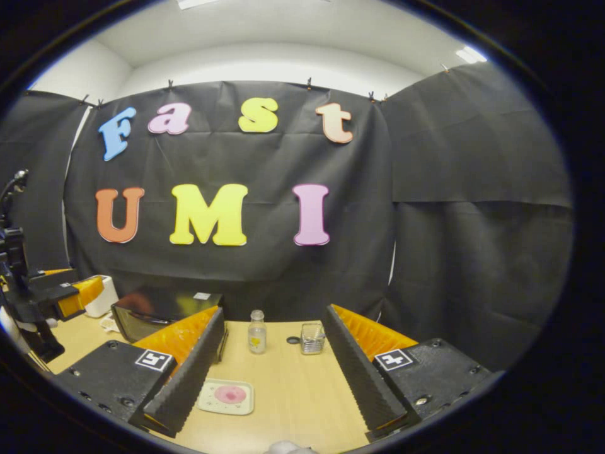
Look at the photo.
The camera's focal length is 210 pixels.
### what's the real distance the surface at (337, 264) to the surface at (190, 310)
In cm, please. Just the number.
64.7

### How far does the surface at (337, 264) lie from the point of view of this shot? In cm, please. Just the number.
89.6

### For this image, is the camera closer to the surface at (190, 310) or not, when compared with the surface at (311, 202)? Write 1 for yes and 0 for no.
1

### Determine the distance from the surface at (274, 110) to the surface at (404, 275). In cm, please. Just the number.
112.7

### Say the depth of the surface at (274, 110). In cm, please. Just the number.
89.4

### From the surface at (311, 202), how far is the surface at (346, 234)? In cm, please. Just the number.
23.2

